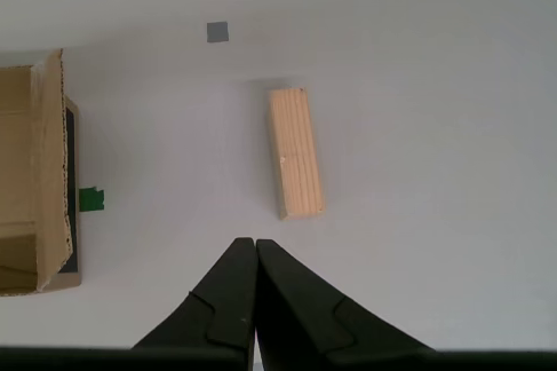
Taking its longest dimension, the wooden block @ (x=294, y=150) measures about 5 inches.
